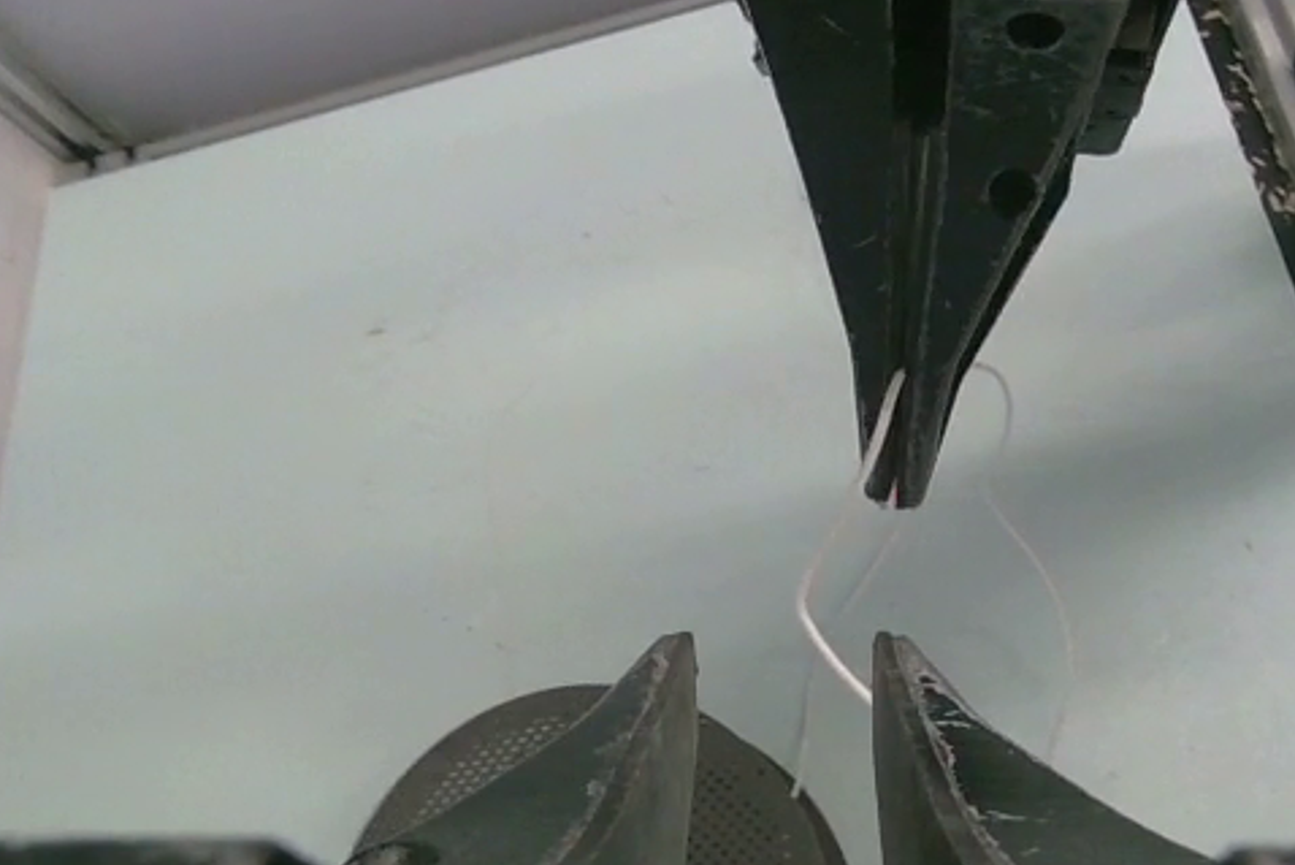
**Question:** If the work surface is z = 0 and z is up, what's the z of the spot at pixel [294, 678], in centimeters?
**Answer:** Roughly 0.0cm

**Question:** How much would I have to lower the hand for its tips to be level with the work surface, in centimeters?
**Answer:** Roughly 30.9cm

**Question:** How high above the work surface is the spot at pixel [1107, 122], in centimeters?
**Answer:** Roughly 28.0cm

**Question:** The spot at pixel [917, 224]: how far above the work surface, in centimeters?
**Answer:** Roughly 29.7cm

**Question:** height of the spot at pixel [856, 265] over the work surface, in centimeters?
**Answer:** Roughly 29.3cm

